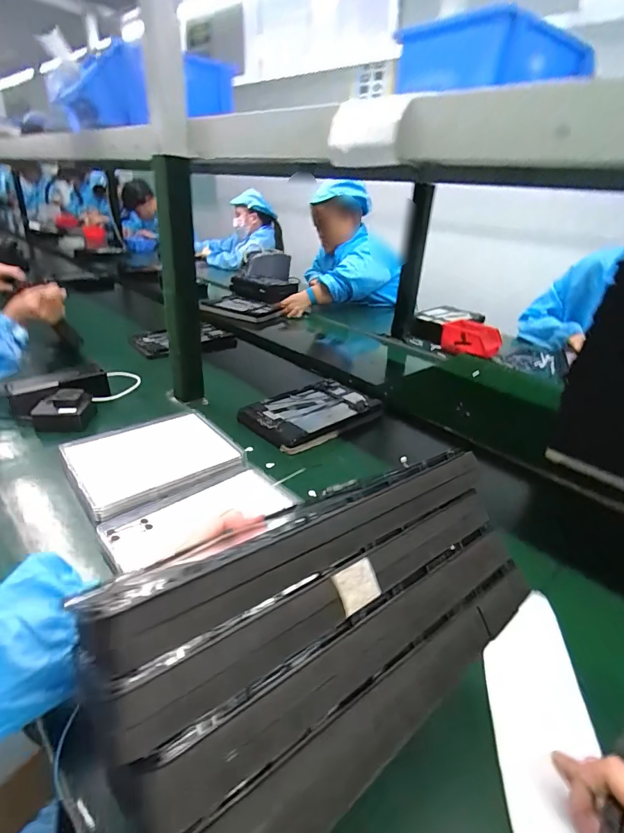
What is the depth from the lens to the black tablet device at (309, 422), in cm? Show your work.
Edge pixels: (237, 417), (381, 404)
Real span across the view ≈ 27.0 cm
Span in pixels = √((381 − 237)² + (417 − 404)²) = 145 px
Focal length ≈ 430 px
Distance from the camera = focal length × real span / span in pixels = 430 × 27.0 / 145 = 80.1 cm
